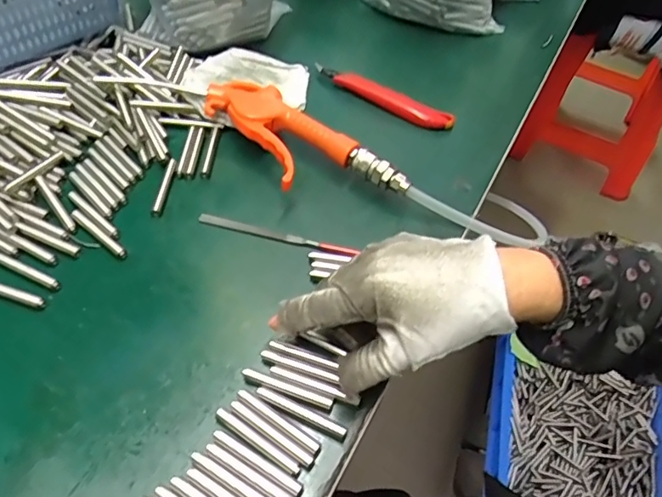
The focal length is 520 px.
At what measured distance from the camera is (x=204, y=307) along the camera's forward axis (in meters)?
0.354

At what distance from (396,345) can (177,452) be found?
0.138 m

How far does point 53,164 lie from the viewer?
421mm

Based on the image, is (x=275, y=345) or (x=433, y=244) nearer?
(x=433, y=244)

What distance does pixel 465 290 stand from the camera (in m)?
0.270

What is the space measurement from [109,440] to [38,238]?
0.540 feet

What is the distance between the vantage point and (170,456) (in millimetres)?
290

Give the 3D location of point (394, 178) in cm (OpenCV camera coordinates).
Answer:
(5.0, -5.5, 40.7)

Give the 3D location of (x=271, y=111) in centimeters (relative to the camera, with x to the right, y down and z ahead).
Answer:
(-5.1, -11.8, 44.2)

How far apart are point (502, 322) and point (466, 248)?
0.045 meters

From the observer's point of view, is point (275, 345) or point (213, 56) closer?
point (275, 345)

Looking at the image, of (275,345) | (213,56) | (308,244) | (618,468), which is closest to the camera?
(275,345)

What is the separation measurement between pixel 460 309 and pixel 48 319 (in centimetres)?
26.3

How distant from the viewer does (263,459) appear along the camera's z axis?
0.287 meters

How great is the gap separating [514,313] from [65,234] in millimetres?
314

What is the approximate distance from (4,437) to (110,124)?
0.266 metres

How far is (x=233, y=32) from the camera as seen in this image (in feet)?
1.715

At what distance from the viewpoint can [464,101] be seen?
22.57 inches

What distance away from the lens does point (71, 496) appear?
276 millimetres

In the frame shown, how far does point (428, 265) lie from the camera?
28.2cm

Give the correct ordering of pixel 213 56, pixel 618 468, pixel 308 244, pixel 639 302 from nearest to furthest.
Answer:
pixel 639 302 < pixel 308 244 < pixel 213 56 < pixel 618 468

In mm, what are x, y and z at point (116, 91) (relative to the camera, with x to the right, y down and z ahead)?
(-191, -140, 460)
